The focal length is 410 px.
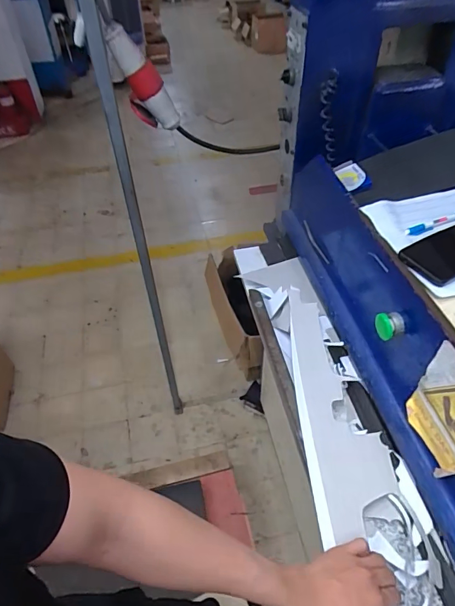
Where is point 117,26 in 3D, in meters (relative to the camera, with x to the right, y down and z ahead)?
(-0.211, -0.530, 0.782)

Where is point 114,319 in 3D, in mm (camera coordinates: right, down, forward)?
(-596, 85, 2150)

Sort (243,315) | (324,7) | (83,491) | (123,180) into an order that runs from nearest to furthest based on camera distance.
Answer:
(83,491), (324,7), (123,180), (243,315)

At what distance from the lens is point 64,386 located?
1.950 m

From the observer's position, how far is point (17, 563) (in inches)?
10.60

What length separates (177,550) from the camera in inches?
15.97

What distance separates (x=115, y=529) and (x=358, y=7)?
90.2 centimetres

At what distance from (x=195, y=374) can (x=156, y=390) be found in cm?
20.3

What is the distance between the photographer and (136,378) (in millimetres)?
1975

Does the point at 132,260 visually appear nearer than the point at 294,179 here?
No

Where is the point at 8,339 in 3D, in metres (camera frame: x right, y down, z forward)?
(-1.094, 0.185, 2.040)

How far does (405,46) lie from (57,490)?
1.041 meters

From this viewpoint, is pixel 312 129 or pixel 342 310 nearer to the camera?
pixel 342 310

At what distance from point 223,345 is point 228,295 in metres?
0.259

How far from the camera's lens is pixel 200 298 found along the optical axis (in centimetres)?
218.4

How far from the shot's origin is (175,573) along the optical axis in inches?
16.07

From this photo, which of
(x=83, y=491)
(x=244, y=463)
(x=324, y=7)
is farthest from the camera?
(x=244, y=463)

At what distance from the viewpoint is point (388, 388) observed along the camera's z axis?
0.649m

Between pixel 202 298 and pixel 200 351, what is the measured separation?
0.290m

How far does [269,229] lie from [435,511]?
769 millimetres

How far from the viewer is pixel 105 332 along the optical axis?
2.115 metres

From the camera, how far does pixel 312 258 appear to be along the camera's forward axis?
0.889 meters

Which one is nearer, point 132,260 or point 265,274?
point 265,274
